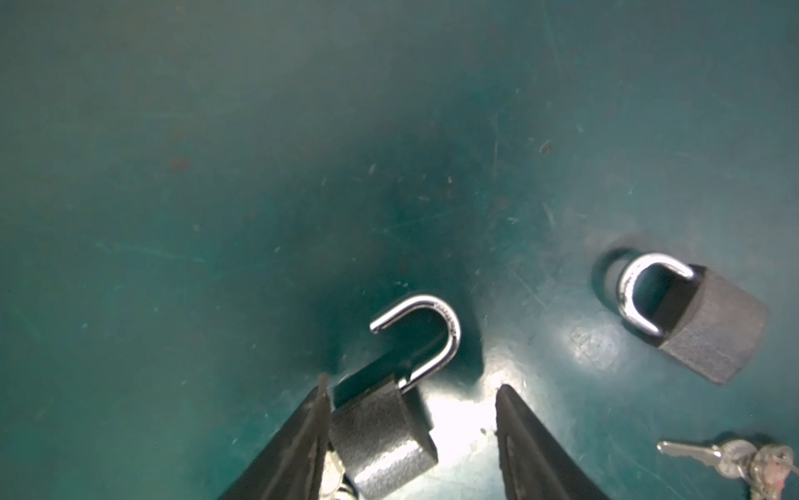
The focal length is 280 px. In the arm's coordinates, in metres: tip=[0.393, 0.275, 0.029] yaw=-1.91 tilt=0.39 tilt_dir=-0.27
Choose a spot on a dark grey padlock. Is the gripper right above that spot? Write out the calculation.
Dark grey padlock: pixel (380, 442)
Where the gripper would land: (412, 381)
Error right in the image: about -0.011 m
Error up in the image: about -0.017 m
Image right, in the arm's axes = (cos(yaw), sin(yaw)) = (cos(-1.91), sin(-1.91)) = (-0.333, -0.943)
Image up, in the arm's axes = (-sin(yaw), cos(yaw)) = (0.943, -0.333)
Move = error right * image right + error up * image up = -0.011 * (-0.333, -0.943) + (-0.017) * (0.943, -0.333) = (-0.012, 0.016) m
Target = tip + move = (0.393, 0.275) + (-0.012, 0.016) = (0.381, 0.291) m
Distance to move = sqrt((-0.012)^2 + 0.016^2) = 0.02000 m
Lined up (within 0.02 m)? 0.02000 >= 0.02, so no
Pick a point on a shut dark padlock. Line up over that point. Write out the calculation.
Shut dark padlock: pixel (713, 333)
Where the gripper would land: (412, 381)
Error right in the image: about 0.105 m
Error up in the image: about 0.019 m
Image right, in the arm's axes = (cos(yaw), sin(yaw)) = (cos(-1.91), sin(-1.91)) = (-0.333, -0.943)
Image up, in the arm's axes = (-sin(yaw), cos(yaw)) = (0.943, -0.333)
Move = error right * image right + error up * image up = 0.105 * (-0.333, -0.943) + 0.019 * (0.943, -0.333) = (-0.017, -0.105) m
Target = tip + move = (0.393, 0.275) + (-0.017, -0.105) = (0.376, 0.170) m
Distance to move = sqrt((-0.017)^2 + (-0.105)^2) = 0.106 m
Lined up already (within 0.02 m)? 0.106 >= 0.02, so no
